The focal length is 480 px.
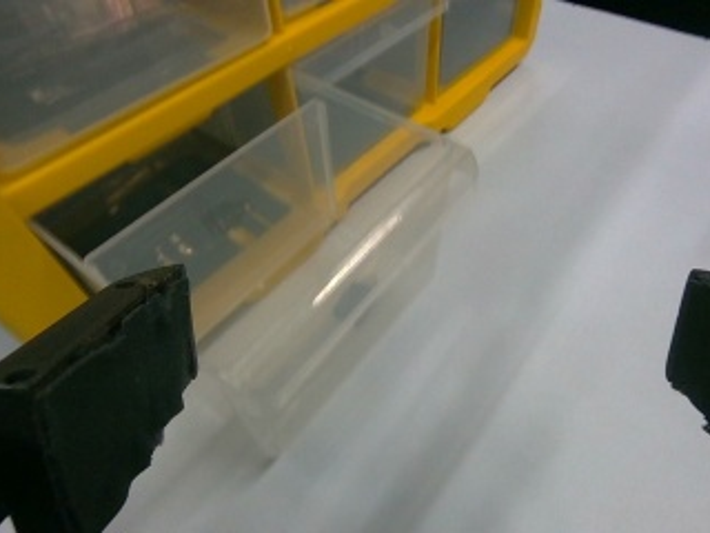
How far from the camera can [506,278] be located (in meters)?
0.262

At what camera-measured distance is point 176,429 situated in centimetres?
22.2

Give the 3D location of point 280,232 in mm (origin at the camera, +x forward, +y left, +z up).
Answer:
(241, 36, 17)

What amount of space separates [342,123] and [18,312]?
0.137m

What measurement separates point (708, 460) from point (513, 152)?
215 millimetres

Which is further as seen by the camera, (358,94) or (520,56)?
(520,56)

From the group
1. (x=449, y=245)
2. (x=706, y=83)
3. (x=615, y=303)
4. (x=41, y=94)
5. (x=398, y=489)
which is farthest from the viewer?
(x=706, y=83)

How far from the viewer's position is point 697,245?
0.267 meters

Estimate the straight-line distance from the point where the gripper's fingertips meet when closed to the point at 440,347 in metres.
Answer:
0.133

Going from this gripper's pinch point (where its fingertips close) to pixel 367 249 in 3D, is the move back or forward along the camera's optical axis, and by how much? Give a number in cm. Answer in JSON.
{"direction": "forward", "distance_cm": 3.3}

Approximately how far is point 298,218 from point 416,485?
135mm

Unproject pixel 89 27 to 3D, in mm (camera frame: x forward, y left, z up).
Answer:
(148, 79, 71)

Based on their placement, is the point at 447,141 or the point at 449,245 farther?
the point at 449,245

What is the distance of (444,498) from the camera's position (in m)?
0.195

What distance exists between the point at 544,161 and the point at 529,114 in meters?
0.054

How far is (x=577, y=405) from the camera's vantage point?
0.214m

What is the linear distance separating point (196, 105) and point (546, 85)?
299 mm

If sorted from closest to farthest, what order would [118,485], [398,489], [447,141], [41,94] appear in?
1. [118,485]
2. [41,94]
3. [447,141]
4. [398,489]

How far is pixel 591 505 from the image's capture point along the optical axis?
0.619ft

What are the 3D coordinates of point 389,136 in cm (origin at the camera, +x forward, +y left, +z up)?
(19.6, -1.4, 5.3)

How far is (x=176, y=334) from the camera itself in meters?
0.084

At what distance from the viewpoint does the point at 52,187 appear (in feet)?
0.524

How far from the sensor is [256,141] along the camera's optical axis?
0.192m

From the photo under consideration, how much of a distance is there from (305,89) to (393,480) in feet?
0.567

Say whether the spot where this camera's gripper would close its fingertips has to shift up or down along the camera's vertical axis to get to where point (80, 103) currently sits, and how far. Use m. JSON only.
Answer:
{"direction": "up", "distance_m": 0.059}

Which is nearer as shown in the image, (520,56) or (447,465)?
(447,465)

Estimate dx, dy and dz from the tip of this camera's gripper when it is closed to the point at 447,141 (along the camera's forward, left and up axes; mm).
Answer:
(65, -17, 54)
